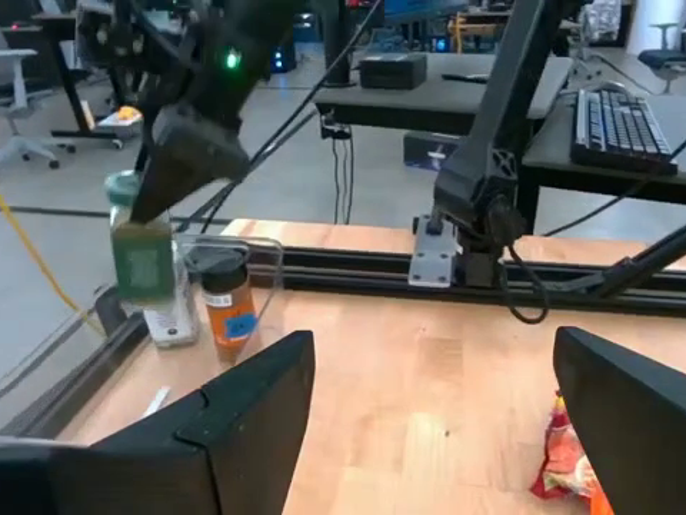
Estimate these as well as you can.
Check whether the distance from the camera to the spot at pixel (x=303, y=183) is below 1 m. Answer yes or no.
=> no
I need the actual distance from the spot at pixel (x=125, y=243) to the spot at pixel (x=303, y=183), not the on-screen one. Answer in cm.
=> 268 cm
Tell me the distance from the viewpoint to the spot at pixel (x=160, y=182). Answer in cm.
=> 32 cm
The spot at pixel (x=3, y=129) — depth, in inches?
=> 151 in
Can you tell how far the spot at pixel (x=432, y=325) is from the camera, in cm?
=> 51 cm
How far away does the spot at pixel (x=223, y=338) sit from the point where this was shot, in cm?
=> 47 cm
